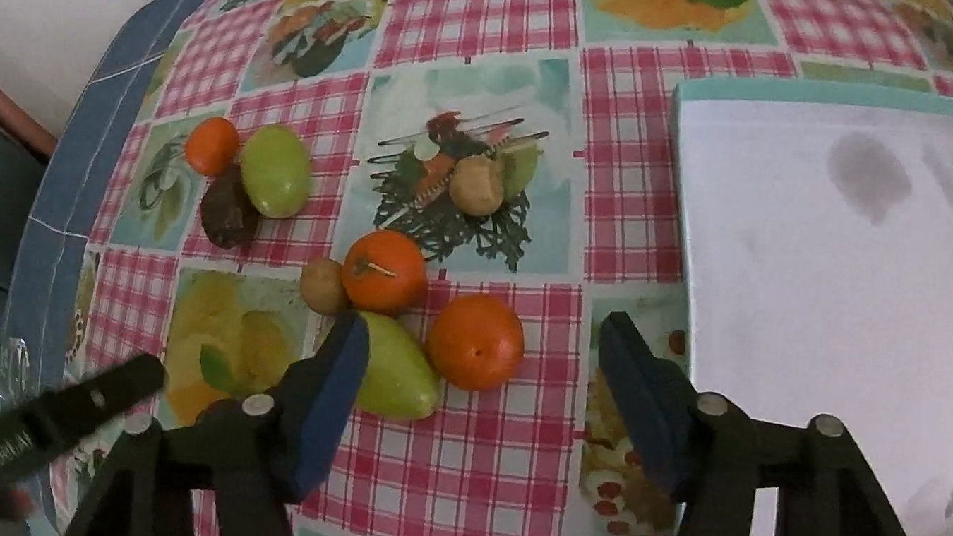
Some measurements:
Q: If the green fruit located at x=272, y=160 is towed to the right on screen, is it being pulled toward the orange located at x=476, y=342?
A: Yes.
Q: Were the wrist camera rolled upside down about its lens axis, would the green fruit located at x=272, y=160 show up to the left or right of the orange located at x=476, y=342?
A: Right.
Q: Discarding the one that sits lower in the picture, which of the green fruit located at x=272, y=160 or the orange located at x=476, y=342 is kept?
A: The green fruit.
